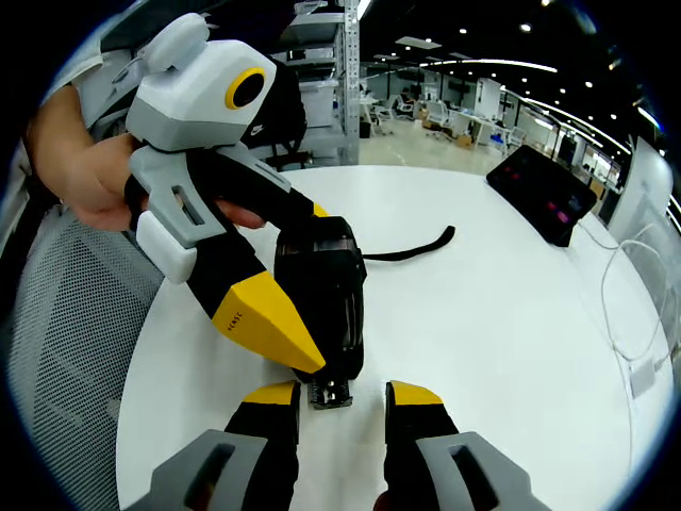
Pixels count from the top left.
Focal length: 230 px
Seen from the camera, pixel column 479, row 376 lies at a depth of five inches.
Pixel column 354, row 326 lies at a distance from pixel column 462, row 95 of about two hundred forty-nine inches.
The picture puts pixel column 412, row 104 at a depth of one hundred fifty-eight inches.
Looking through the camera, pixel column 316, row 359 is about four inches away.
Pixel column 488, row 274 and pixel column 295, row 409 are nine inches apart.
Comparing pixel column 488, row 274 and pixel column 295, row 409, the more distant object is pixel column 488, row 274.
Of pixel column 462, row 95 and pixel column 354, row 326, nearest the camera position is pixel column 354, row 326.
